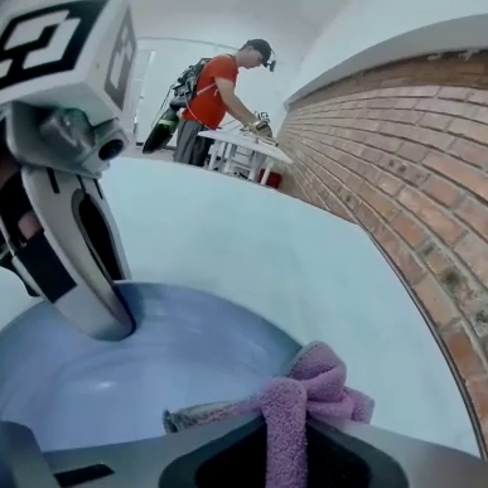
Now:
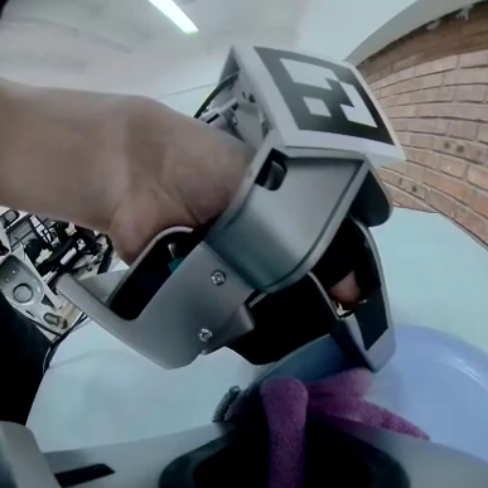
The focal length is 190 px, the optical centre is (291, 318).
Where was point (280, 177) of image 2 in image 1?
moved
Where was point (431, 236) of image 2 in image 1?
[332, 238]
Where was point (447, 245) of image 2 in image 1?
[344, 250]
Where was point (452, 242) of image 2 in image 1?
[352, 250]
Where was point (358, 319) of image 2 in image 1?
[29, 270]
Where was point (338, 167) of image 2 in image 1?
moved
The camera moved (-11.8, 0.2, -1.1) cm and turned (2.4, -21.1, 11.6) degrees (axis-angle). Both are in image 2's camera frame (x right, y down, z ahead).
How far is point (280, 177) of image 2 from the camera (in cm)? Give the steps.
Same point in image 1: it moved, so can't triangulate
Depth by eye ≈ 5.3 cm
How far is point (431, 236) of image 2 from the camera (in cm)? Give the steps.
Same point in image 1: (332, 238)
Lens distortion: too large to triangulate
Depth by eye ≈ 32.1 cm
